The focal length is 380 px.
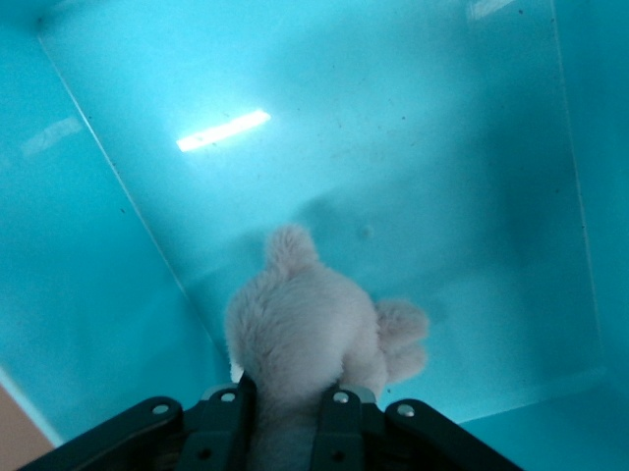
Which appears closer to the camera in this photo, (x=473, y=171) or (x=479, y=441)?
(x=479, y=441)

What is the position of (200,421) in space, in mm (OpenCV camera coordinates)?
(-33, 52, 107)

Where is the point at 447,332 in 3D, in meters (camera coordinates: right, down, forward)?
(0.077, 0.055, 0.226)

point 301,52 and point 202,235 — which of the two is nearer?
point 301,52

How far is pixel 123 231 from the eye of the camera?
188mm

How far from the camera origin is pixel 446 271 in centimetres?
21.1

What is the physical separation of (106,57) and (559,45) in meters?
0.207

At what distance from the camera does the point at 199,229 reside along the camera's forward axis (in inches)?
8.06

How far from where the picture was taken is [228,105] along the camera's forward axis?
0.182m

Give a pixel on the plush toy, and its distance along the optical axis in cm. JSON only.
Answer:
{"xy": [306, 335], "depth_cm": 13.4}

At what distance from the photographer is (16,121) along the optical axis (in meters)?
0.148

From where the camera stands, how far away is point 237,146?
7.43 inches

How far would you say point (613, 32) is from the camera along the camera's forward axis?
0.476 feet

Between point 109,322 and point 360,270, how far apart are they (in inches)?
4.92

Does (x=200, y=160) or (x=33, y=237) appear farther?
(x=200, y=160)

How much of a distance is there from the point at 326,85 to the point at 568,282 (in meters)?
0.171

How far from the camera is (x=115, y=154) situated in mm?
191

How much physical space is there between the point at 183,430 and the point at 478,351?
18.3 cm
